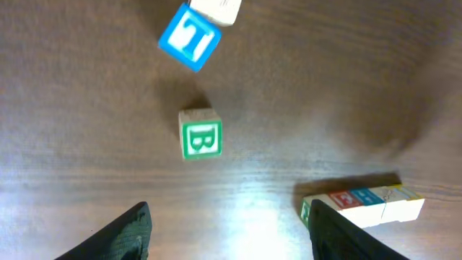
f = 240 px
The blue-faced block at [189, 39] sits 11.0 cm from the gripper's fingertips.
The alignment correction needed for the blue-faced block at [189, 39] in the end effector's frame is 2.6 cm left and 5.9 cm up.
